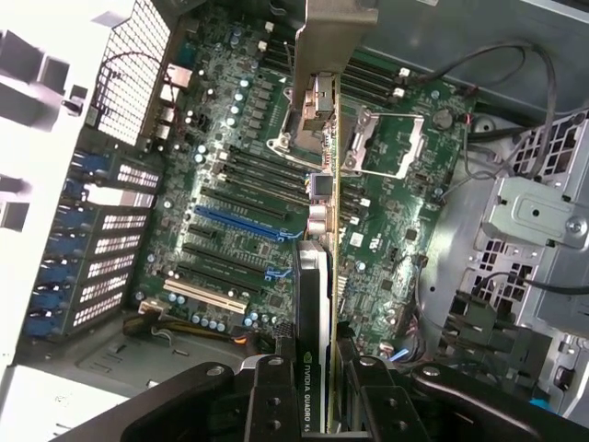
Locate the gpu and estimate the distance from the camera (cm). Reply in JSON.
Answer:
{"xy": [313, 286], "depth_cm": 13.9}

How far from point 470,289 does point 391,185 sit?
14.3cm

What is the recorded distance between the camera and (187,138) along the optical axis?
36.6 centimetres

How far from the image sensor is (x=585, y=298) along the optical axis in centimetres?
30.5

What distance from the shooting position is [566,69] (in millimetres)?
293

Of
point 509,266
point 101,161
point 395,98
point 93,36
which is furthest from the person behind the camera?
point 395,98

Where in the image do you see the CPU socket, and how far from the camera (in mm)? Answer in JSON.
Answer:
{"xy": [386, 142], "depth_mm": 378}

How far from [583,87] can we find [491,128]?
0.091 metres

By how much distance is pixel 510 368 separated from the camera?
30.4 centimetres

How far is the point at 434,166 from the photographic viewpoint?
1.246 feet

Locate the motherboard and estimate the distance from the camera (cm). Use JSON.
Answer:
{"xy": [231, 166], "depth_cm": 37.0}

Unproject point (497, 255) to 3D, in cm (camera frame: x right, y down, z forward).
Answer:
(20.7, 3.0, 36.6)

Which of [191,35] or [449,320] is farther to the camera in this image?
[191,35]

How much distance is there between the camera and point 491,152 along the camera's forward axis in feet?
1.302

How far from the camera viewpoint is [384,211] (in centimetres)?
38.0

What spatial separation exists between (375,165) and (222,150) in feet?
0.526

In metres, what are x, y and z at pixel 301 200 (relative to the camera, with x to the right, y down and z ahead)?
(0.008, -0.026, 0.375)

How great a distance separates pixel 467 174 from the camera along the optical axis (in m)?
0.383

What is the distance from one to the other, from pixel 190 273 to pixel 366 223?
191 millimetres

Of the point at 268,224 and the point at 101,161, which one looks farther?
the point at 268,224
